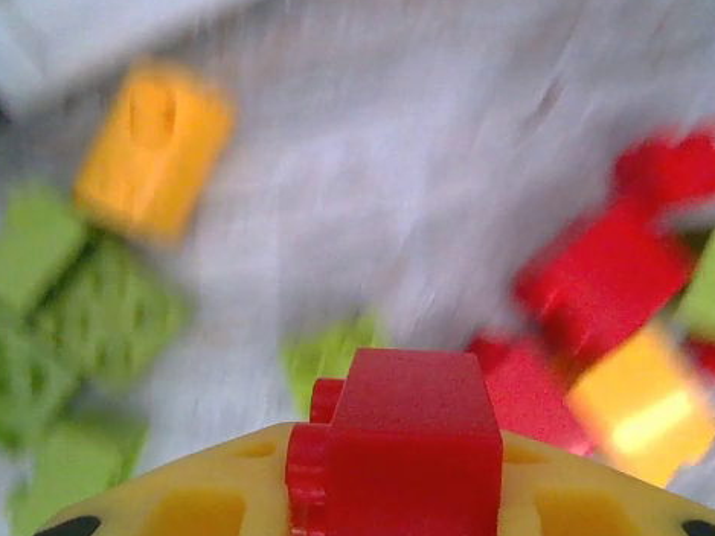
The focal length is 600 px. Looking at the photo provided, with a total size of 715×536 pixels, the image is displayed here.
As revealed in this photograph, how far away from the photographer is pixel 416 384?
8.4 cm

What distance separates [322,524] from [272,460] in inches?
0.49

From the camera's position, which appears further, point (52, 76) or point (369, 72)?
point (369, 72)

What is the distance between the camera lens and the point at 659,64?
0.699ft

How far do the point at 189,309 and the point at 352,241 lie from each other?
2.29 inches

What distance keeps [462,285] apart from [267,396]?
0.246 ft

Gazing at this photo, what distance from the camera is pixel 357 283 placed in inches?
8.00

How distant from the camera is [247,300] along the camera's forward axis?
7.90 inches

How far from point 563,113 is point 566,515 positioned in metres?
0.170

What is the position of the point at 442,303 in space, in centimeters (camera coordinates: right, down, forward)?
(2.9, 1.2, 20.5)

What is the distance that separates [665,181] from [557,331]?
0.057 meters

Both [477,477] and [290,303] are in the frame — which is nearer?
[477,477]

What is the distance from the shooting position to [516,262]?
8.15 inches

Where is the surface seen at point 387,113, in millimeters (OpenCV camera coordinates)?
(11, -54, 206)

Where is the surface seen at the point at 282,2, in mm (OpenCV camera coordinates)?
(-26, -93, 205)

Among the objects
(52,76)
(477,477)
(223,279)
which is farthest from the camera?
(223,279)

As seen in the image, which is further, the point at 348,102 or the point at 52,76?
the point at 348,102

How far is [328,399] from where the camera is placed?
98 millimetres

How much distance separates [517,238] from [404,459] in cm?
15.3

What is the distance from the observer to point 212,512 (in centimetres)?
7.3

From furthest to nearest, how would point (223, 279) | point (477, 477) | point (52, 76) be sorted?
point (223, 279)
point (52, 76)
point (477, 477)

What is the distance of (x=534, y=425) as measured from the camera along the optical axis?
0.173 m

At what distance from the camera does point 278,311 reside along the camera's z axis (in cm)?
20.1
